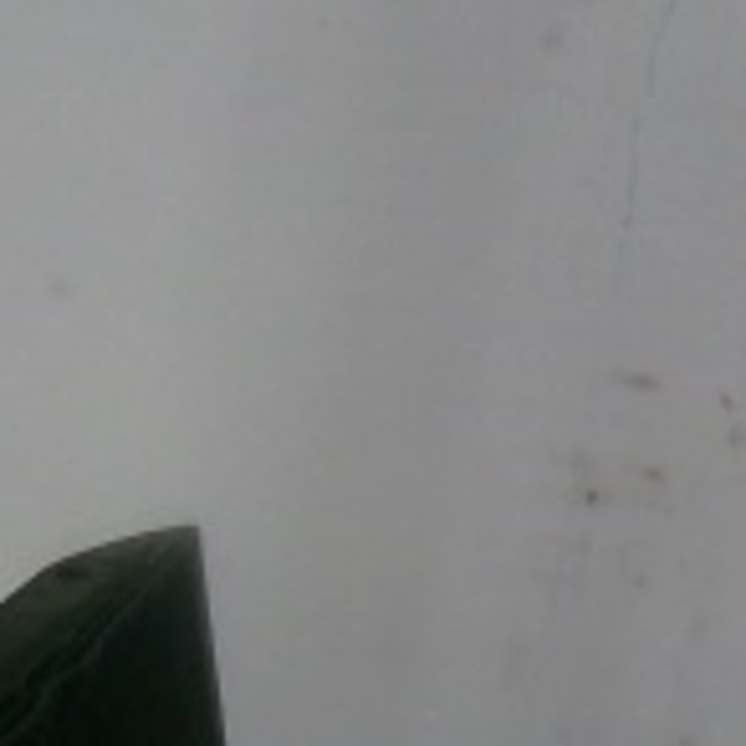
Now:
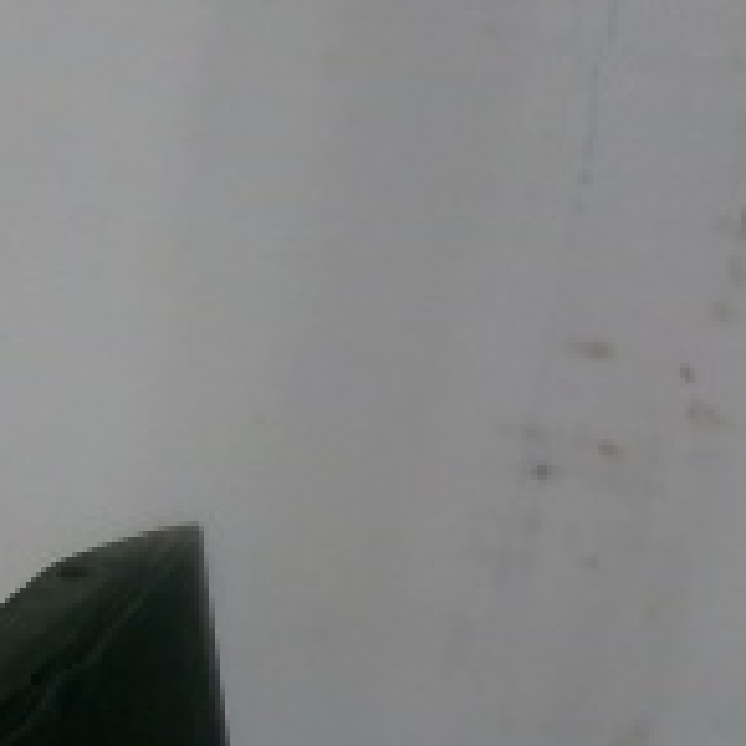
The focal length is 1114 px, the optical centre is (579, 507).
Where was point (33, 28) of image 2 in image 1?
[112, 95]
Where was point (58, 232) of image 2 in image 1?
[136, 282]
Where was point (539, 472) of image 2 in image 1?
[588, 497]
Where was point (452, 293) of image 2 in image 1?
[504, 331]
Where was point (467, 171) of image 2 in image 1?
[517, 217]
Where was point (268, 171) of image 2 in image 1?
[331, 221]
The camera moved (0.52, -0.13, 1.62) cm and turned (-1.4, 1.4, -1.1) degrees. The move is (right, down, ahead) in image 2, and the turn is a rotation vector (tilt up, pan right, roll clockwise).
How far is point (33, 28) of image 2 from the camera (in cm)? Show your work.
In image 1: (112, 95)
Lens distortion: small
Without the rotation = (112, 95) rotated by (1.4, -1.4, 1.1) degrees = (83, 50)
Shift in x = 83 - 33 = 50 px
Pixels from centre = 83 - 579 = -496 px
Depth = (focal length * move right - pixels from centre * move ahead) / shift = (1114 * 0.52 - (-496) * 1.62) / 50 = (579.28 - (-803.52)) / 50 = 1382.8 / 50 = 27.7 cm
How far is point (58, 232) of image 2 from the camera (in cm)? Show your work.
In image 1: (136, 282)
Lens distortion: small
Without the rotation = (136, 282) rotated by (1.4, -1.4, 1.1) degrees = (106, 242)
Shift in x = 106 - 58 = 48 px
Pixels from centre = 106 - 579 = -473 px
Depth = (focal length * move right - pixels from centre * move ahead) / shift = (1114 * 0.52 - (-473) * 1.62) / 48 = (579.28 - (-766.26)) / 48 = 1345.54 / 48 = 28.0 cm
